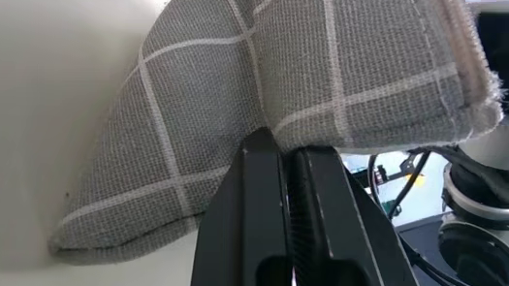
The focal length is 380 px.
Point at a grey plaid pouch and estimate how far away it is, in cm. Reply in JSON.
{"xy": [335, 40], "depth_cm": 9.0}
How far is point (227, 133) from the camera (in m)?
0.100
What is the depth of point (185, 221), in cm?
9.0
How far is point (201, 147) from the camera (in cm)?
9.6
